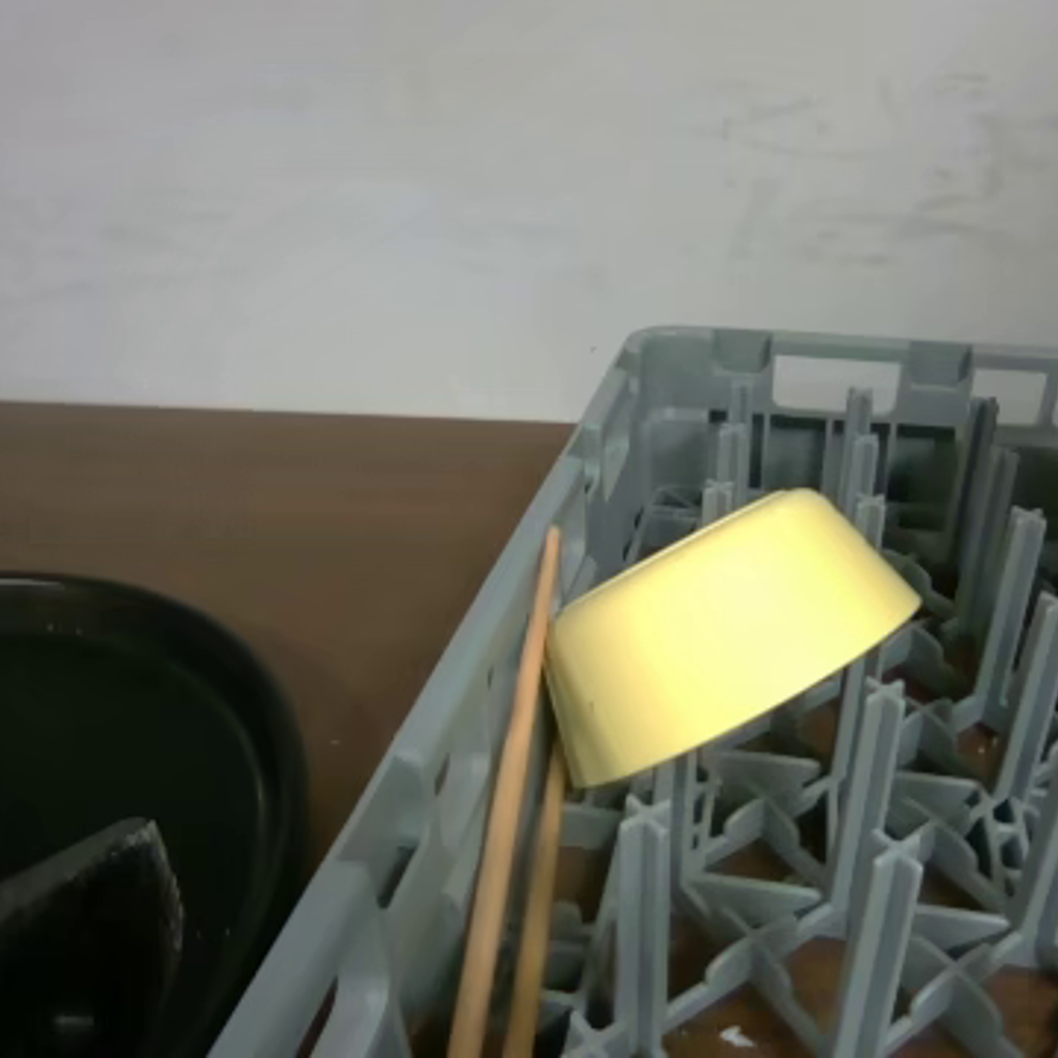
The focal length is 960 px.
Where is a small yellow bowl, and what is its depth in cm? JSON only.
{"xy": [750, 612], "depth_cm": 24.9}
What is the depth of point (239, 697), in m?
0.39
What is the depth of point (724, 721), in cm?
24.4
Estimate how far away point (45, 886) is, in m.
0.08
